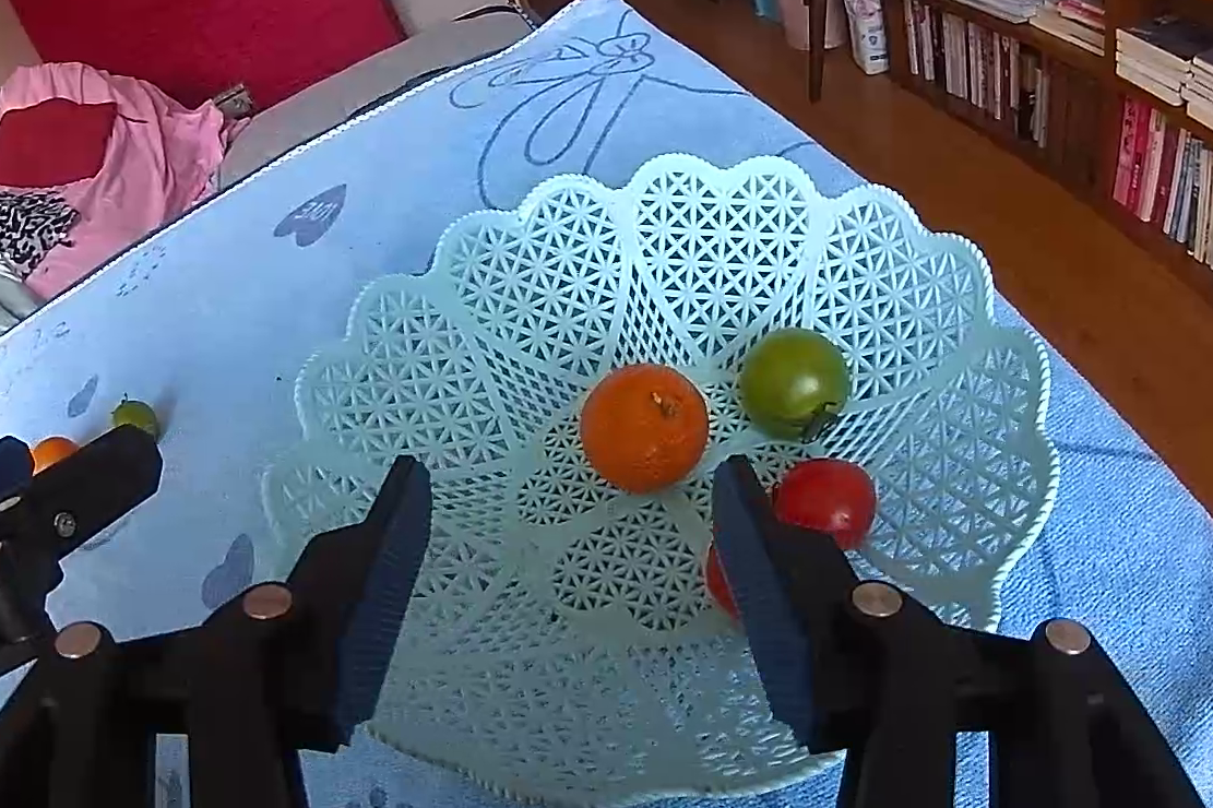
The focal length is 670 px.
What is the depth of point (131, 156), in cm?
159.3
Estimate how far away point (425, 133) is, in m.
0.480
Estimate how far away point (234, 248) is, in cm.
46.9
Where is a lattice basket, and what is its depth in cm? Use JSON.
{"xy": [989, 376], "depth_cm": 15.8}
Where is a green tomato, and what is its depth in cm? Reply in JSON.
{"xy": [795, 383], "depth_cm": 19.1}
